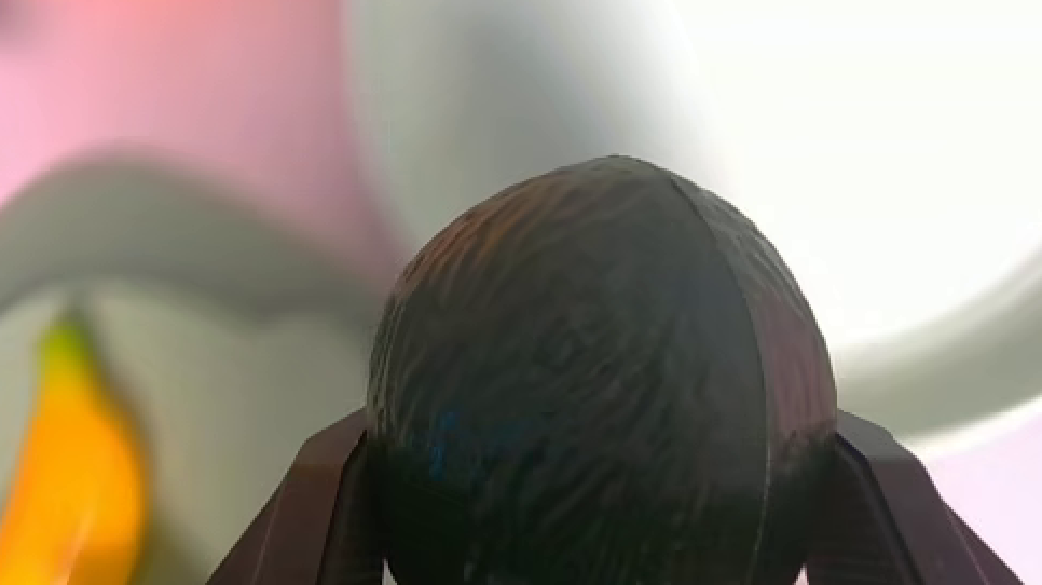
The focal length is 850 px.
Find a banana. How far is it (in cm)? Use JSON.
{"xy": [46, 583], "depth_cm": 22.2}
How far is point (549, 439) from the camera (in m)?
0.096
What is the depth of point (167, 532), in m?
0.242
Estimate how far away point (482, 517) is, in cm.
10.1
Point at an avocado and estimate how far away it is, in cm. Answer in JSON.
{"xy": [602, 398], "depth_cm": 9.5}
